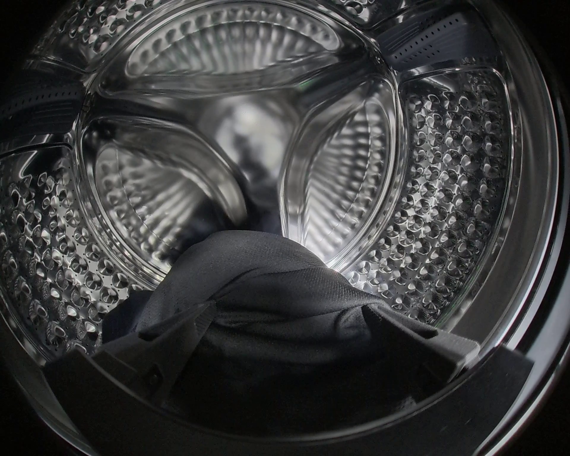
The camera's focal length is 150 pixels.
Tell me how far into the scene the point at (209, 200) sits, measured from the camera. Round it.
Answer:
around 17cm
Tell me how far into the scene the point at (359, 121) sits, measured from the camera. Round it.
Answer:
around 19cm
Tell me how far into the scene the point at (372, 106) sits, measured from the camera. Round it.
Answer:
around 18cm
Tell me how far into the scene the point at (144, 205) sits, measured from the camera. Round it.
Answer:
around 15cm
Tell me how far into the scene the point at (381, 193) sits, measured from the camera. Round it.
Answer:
around 26cm
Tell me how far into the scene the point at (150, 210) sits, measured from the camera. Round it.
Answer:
around 16cm
